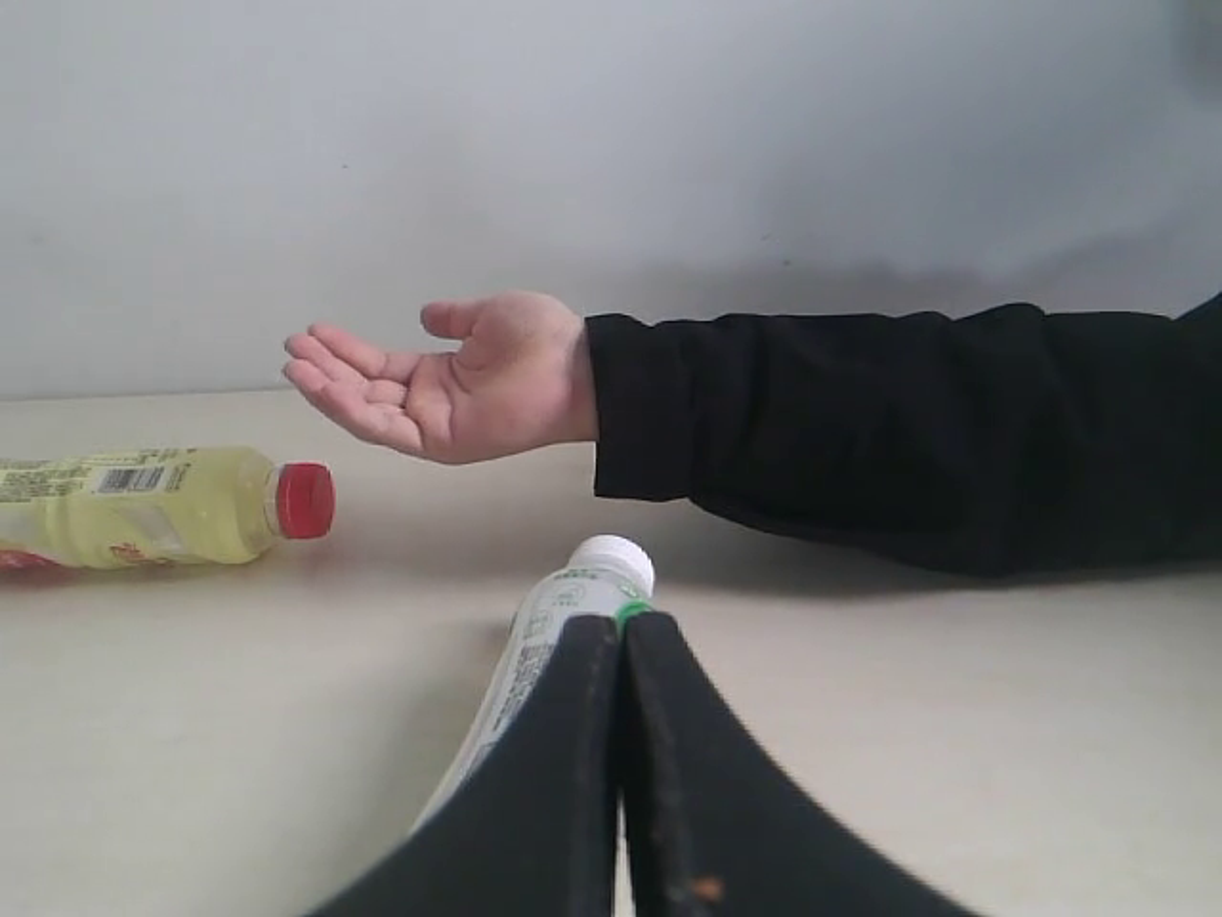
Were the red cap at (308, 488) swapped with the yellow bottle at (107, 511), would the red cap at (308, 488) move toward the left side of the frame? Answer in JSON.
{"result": "yes"}
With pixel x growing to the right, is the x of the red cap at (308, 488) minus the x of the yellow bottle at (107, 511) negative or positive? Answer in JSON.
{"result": "positive"}
